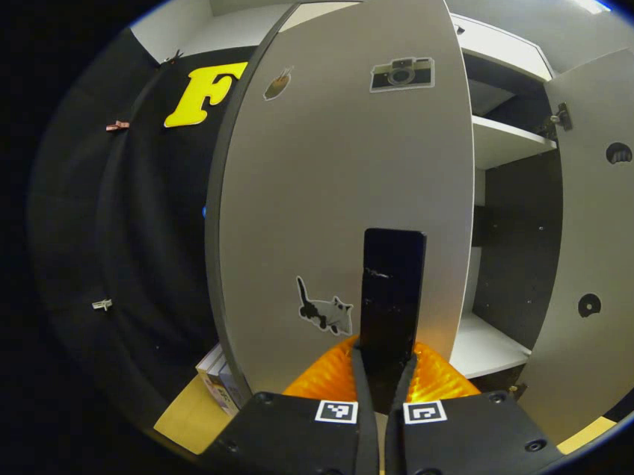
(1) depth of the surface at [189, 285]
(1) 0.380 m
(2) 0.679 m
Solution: (2) 0.679 m
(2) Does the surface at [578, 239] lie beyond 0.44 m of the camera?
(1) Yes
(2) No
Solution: (2) No
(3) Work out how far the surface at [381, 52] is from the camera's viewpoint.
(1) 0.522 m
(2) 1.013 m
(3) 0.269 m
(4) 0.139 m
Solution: (4) 0.139 m
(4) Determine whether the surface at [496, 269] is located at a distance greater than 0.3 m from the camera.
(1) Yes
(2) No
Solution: (1) Yes
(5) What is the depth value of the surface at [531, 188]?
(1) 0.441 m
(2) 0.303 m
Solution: (2) 0.303 m
